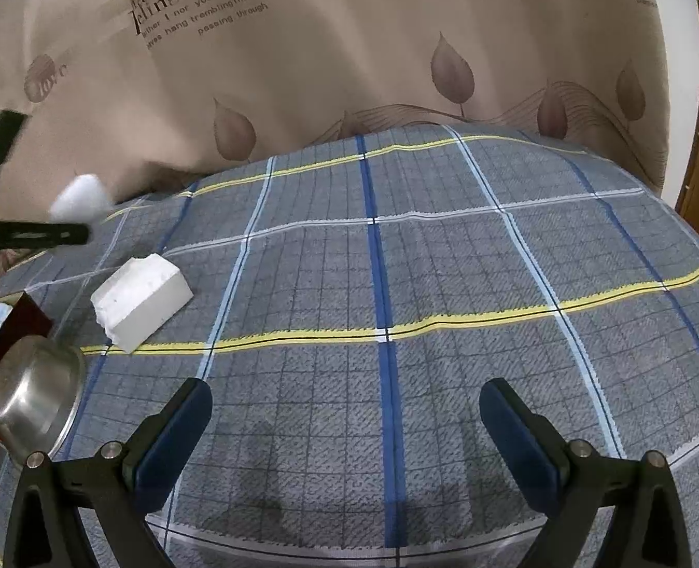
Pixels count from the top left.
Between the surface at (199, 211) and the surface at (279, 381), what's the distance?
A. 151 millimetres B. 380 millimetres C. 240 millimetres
C. 240 millimetres
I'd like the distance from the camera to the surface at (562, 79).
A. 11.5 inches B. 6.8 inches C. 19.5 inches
A. 11.5 inches
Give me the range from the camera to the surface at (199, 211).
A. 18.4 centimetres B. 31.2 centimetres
B. 31.2 centimetres
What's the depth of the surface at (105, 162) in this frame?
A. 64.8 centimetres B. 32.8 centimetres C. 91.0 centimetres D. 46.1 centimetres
B. 32.8 centimetres
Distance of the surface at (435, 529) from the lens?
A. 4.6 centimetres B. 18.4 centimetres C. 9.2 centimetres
C. 9.2 centimetres
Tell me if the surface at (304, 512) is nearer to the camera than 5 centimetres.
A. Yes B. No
B. No
